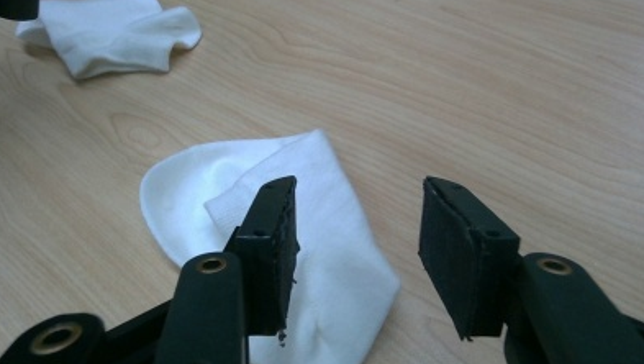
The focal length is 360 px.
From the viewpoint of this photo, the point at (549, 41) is 0.25 metres away.
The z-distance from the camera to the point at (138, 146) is 0.21 metres.
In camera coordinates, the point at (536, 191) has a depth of 0.18 metres.
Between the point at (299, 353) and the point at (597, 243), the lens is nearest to the point at (299, 353).
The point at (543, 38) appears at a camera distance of 0.25 metres.
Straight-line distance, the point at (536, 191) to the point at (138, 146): 0.22 metres.
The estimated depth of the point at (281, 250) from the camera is 0.08 metres.
